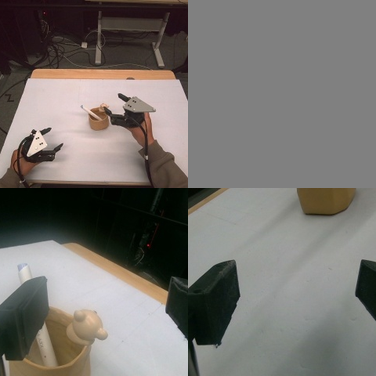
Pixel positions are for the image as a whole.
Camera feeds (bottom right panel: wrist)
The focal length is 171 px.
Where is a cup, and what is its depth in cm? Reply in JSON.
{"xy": [326, 200], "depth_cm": 20.4}
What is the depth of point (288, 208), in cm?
26.3
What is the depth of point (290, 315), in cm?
14.7
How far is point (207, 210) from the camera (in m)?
0.345
